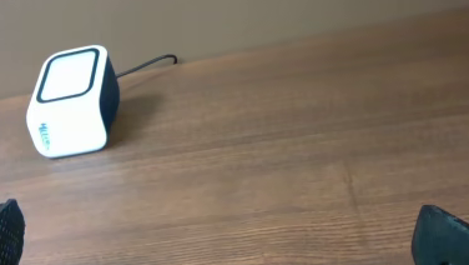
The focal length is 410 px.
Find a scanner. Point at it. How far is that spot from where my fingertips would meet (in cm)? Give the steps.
Where the fingertips would meet: at (217, 224), depth ≈ 9.5 cm
Scanner: at (72, 101), depth ≈ 45.5 cm
Forward = object depth − fingertip depth = 45.5 − 9.5 = 36.0 cm
Right of the fingertips ≈ -16.3 cm
Down from the fingertips ≈ -0.5 cm
Total distance = √(forward² + right² + down²) = √(36.0² + (-16.3)² + (-0.5)²) = 39.5 cm
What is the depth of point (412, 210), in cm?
30.3
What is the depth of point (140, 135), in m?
0.479
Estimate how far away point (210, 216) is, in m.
0.342
